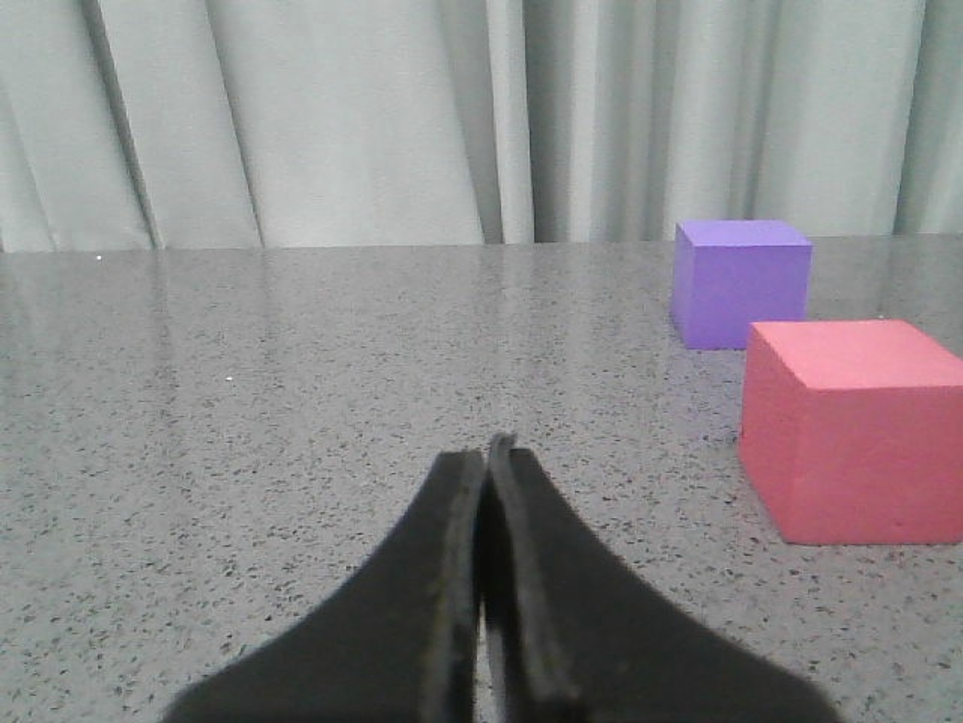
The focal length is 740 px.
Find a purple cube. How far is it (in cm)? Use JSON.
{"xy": [741, 280], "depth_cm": 39.9}
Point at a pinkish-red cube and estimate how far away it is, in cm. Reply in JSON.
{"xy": [856, 430], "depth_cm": 23.7}
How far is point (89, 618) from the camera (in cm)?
23.2
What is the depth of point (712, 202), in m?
0.640
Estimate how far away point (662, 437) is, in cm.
32.5
